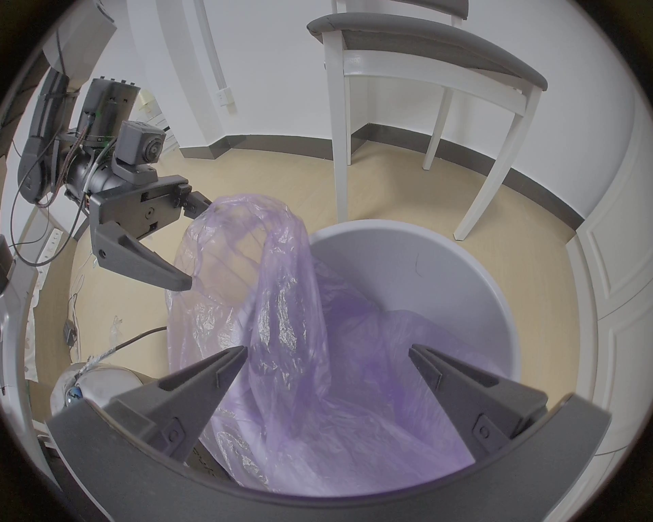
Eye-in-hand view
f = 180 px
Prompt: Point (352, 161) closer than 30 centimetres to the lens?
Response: no

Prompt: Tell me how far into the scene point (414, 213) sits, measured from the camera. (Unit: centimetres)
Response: about 49 centimetres

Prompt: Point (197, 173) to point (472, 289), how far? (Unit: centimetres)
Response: about 124 centimetres

